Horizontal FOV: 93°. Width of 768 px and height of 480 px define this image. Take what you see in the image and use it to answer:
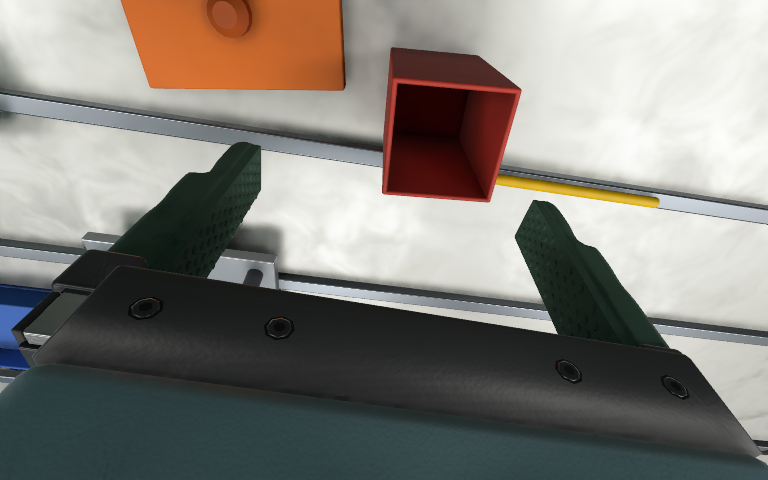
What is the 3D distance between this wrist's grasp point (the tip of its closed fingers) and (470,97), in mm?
173

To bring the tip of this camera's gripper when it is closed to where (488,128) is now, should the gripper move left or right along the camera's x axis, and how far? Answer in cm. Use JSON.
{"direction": "right", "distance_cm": 6.1}

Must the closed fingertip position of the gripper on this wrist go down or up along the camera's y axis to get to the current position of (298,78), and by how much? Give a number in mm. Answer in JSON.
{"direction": "up", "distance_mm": 103}

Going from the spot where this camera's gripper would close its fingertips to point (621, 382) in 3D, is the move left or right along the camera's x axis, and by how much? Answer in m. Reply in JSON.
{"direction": "right", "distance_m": 0.037}

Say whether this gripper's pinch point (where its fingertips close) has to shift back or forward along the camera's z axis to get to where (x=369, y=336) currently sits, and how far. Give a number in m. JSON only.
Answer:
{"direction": "back", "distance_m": 0.090}

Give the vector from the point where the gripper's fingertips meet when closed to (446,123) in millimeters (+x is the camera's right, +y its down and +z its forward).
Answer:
(47, -79, 155)

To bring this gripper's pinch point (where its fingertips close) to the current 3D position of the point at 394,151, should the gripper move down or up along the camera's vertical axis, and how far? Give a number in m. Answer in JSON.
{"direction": "up", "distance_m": 0.048}

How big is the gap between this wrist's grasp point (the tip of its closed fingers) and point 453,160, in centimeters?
13.6

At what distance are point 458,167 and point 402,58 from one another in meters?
0.082

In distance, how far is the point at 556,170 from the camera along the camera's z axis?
0.333m

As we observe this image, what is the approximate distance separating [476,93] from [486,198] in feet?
0.300

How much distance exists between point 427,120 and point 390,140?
0.372 feet

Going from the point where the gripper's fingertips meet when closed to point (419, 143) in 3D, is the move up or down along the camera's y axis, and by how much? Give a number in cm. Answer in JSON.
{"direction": "up", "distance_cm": 5.9}

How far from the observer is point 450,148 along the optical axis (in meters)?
0.293

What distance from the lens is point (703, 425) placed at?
0.199ft

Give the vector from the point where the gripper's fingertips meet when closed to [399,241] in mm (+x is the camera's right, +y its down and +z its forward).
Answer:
(11, 21, 228)

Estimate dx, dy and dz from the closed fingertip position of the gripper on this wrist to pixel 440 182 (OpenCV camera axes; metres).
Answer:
(0.032, -0.019, 0.089)

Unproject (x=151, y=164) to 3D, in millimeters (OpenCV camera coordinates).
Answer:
(-212, -69, 332)

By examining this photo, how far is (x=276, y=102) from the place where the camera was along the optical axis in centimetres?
30.0

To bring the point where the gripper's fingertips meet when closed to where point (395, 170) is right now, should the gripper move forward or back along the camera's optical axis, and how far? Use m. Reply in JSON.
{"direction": "forward", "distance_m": 0.098}
